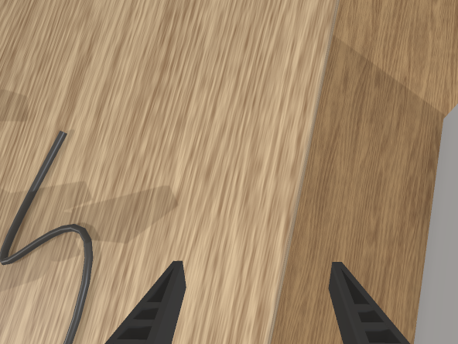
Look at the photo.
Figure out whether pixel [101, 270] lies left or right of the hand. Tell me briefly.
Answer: From what I can see, left.
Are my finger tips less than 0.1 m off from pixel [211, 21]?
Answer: nope
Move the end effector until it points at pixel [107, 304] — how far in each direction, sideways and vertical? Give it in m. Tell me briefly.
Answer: Shift it 0.13 m left and 0.12 m down.
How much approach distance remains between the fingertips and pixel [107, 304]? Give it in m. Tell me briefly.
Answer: Roughly 0.09 m ahead of the tips.
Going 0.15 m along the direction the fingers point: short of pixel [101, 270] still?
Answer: nope
